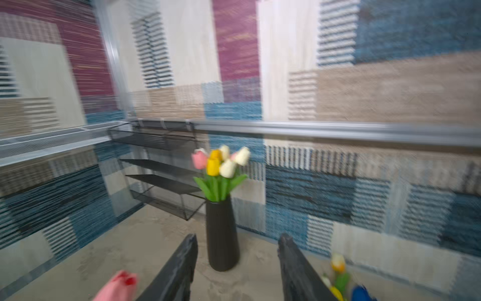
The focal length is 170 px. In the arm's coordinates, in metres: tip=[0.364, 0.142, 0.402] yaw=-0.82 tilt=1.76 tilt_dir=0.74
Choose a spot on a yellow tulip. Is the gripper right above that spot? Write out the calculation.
Yellow tulip: pixel (213, 162)
Spot straight below the gripper: below the image
Offset right in the image ≈ -0.060 m
Offset up in the image ≈ 0.304 m
Image right, in the arm's axes = (cos(yaw), sin(yaw)) = (cos(-0.82), sin(-0.82)) = (0.682, -0.731)
Image up, in the arm's axes = (-sin(yaw), cos(yaw)) = (0.731, 0.682)
Move = offset right × image right + offset up × image up = -0.060 × (0.682, -0.731) + 0.304 × (0.731, 0.682) = (0.181, 0.251) m
New position = tip + move = (0.364, 0.142) + (0.181, 0.251) = (0.545, 0.393) m
Length of the move = √(0.181² + 0.251²) = 0.309 m
Lined up (within 0.02 m)? 0.309 ≥ 0.02, so no
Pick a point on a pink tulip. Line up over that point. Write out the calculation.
Pink tulip: pixel (199, 156)
Spot straight below the gripper: below the image
Offset right in the image ≈ -0.097 m
Offset up in the image ≈ 0.328 m
Image right, in the arm's axes = (cos(yaw), sin(yaw)) = (cos(-0.82), sin(-0.82)) = (0.682, -0.731)
Image up, in the arm's axes = (-sin(yaw), cos(yaw)) = (0.731, 0.682)
Move = offset right × image right + offset up × image up = -0.097 × (0.682, -0.731) + 0.328 × (0.731, 0.682) = (0.174, 0.295) m
New position = tip + move = (0.364, 0.142) + (0.174, 0.295) = (0.538, 0.437) m
Length of the move = √(0.174² + 0.295²) = 0.342 m
Lined up before the move (within 0.02 m)? 0.342 ≥ 0.02, so no
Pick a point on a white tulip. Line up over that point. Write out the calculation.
White tulip: pixel (241, 159)
Spot straight below the gripper: below the image
Offset right in the image ≈ 0.007 m
Offset up in the image ≈ 0.308 m
Image right, in the arm's axes = (cos(yaw), sin(yaw)) = (cos(-0.82), sin(-0.82)) = (0.682, -0.731)
Image up, in the arm's axes = (-sin(yaw), cos(yaw)) = (0.731, 0.682)
Move = offset right × image right + offset up × image up = 0.007 × (0.682, -0.731) + 0.308 × (0.731, 0.682) = (0.230, 0.205) m
New position = tip + move = (0.364, 0.142) + (0.230, 0.205) = (0.594, 0.347) m
Length of the move = √(0.230² + 0.205²) = 0.308 m
Lined up before the move (within 0.02 m)? 0.308 ≥ 0.02, so no
